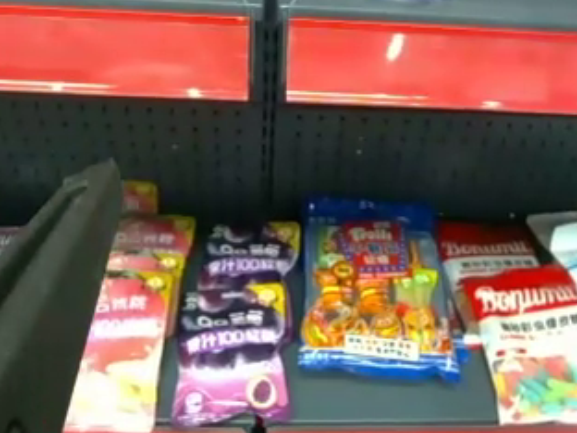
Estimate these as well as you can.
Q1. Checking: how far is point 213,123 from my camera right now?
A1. 26.7 inches

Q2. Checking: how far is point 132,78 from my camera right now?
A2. 11.4 inches

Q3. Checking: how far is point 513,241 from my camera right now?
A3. 28.9 inches

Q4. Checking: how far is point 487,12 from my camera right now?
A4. 11.2 inches

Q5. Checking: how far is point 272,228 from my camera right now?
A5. 28.4 inches

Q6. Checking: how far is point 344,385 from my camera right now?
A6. 23.5 inches

